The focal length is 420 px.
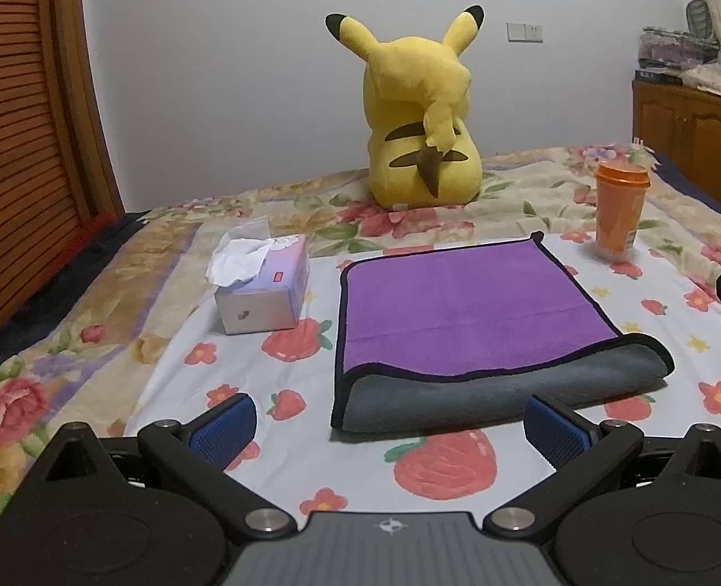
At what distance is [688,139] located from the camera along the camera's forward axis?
4.065 feet

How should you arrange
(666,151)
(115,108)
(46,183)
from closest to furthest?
(46,183) < (666,151) < (115,108)

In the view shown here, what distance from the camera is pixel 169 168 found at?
172.4cm

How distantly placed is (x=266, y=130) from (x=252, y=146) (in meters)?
0.097

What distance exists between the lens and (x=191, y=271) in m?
0.674

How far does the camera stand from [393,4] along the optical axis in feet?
4.635

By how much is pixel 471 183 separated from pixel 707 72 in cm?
137.1

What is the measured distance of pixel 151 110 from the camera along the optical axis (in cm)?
158.2

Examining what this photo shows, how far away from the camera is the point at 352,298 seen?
0.504m

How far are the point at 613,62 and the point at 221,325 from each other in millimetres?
2019

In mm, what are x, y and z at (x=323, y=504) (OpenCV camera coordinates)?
(-28, 148, 266)

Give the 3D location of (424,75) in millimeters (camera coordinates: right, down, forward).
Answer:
(109, -391, 671)

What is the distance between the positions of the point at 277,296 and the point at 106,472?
15.18 inches

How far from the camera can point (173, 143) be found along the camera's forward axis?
1667 millimetres

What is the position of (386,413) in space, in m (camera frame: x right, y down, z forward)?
(0.019, 0.092, 0.308)

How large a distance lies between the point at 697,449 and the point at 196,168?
1.955 meters

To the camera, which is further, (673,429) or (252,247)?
(252,247)

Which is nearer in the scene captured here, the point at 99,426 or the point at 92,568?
the point at 92,568

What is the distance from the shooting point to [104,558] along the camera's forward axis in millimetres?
43

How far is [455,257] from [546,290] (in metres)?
0.143

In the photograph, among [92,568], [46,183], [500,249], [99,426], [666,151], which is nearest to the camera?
[92,568]

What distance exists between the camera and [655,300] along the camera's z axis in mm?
414

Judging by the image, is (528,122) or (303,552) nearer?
(303,552)
